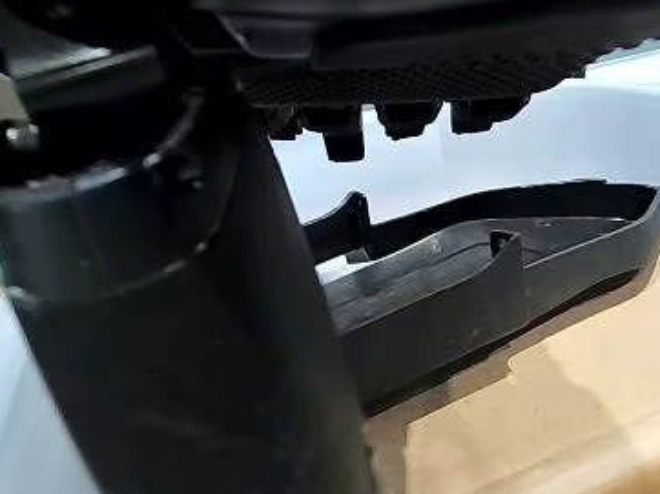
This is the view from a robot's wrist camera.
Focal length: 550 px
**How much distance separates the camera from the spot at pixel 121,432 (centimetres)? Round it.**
It's roughly 6 cm from the lens.

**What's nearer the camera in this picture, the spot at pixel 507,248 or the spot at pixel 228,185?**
The spot at pixel 228,185, it seems.

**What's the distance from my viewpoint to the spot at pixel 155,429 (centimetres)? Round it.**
6 cm.

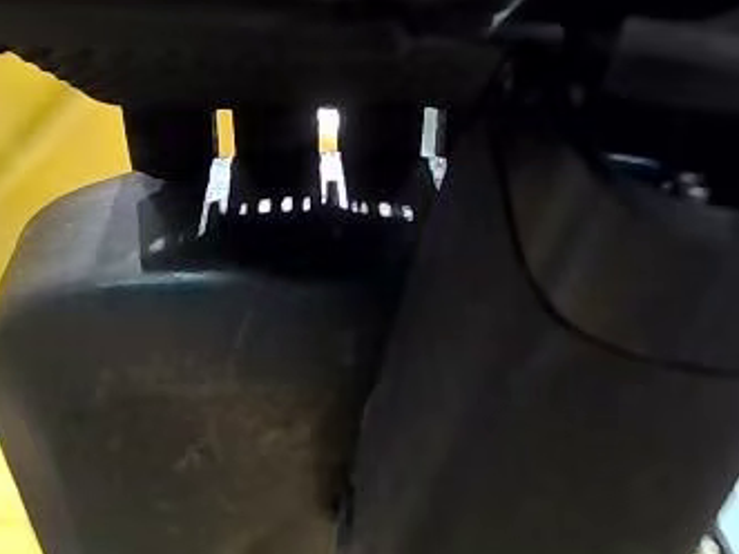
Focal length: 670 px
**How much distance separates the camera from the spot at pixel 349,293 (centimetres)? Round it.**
It's roughly 8 cm from the lens.

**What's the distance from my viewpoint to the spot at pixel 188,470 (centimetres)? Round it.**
9 cm.

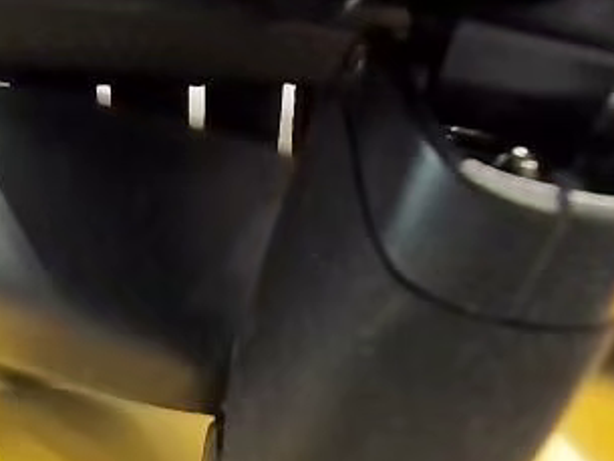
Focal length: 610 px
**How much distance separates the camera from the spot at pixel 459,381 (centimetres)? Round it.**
It's roughly 6 cm from the lens.

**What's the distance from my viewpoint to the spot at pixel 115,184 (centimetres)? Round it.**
8 cm.

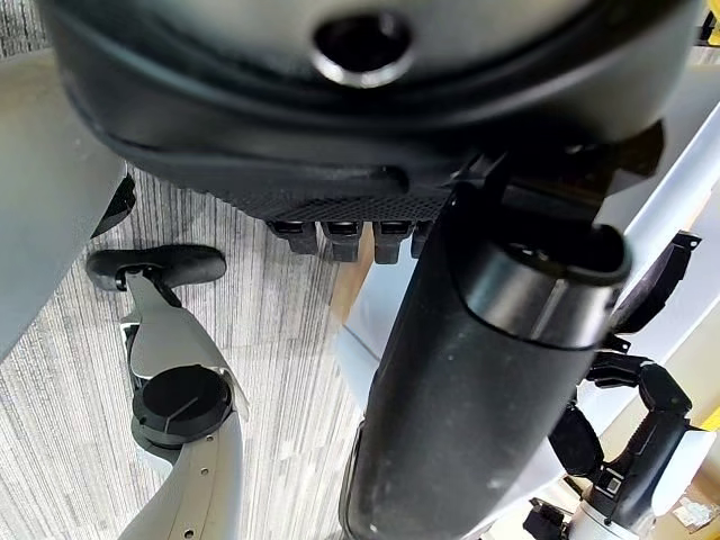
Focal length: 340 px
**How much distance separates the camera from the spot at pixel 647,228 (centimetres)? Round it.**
It's roughly 23 cm from the lens.

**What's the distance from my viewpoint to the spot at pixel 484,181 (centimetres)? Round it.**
6 cm.

